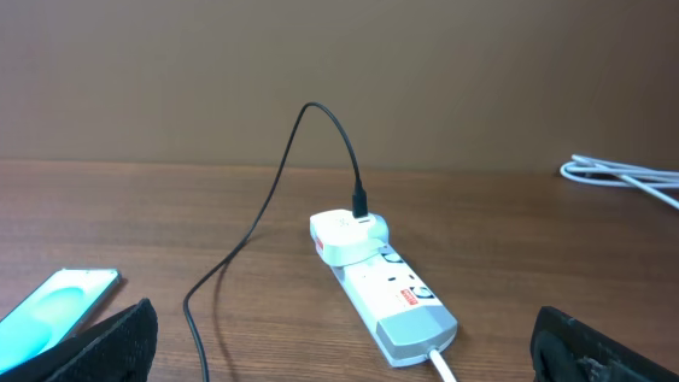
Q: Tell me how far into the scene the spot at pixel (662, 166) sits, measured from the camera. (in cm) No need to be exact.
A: Approx. 60 cm.
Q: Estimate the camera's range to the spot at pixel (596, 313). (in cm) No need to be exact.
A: Approx. 35 cm.
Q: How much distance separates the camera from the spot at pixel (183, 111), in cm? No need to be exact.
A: Approx. 62 cm.
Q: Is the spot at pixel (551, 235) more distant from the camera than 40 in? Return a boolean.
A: False
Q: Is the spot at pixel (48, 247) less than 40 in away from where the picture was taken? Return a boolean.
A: True
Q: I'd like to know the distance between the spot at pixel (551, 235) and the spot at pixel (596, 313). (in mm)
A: Approx. 130 mm.
